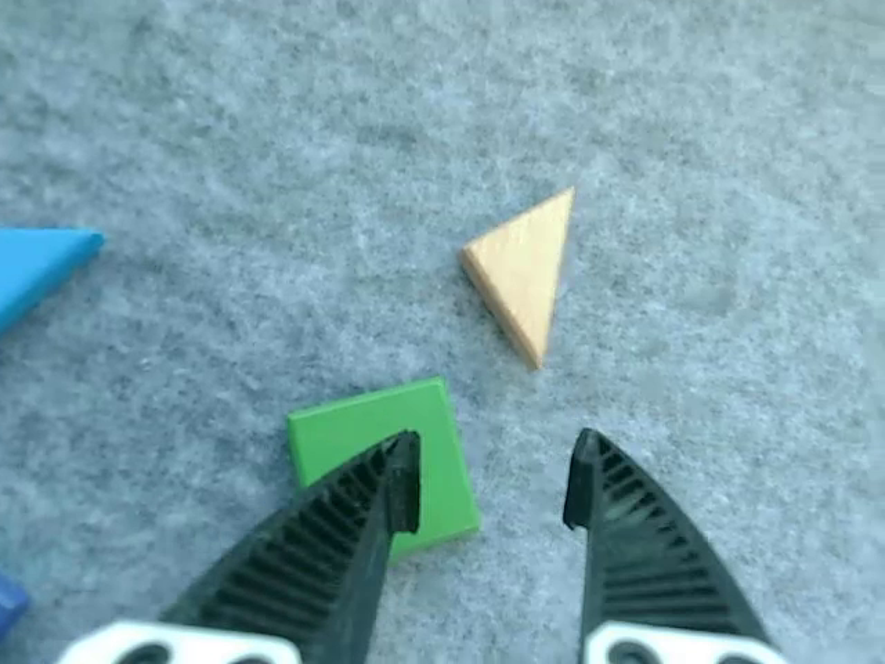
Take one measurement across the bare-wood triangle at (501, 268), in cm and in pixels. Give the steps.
Real size ≈ 2.4 cm
Edge pixels: (462, 262), (559, 279)
Size in pixels = sqrt((559 - 462)^2 + (279 - 262)^2) = 98 px
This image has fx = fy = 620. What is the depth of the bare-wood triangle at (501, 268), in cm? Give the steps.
Distance = focal length * real size / size in pixels = 620 * 2.4 / 98 = 15.2 cm
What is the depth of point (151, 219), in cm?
14.3
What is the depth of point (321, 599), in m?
0.084
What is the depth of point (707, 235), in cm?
17.4
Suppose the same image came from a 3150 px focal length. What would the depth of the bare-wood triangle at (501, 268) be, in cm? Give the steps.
Distance = focal length * real size / size in pixels = 3150 * 2.4 / 98 = 77.1 cm
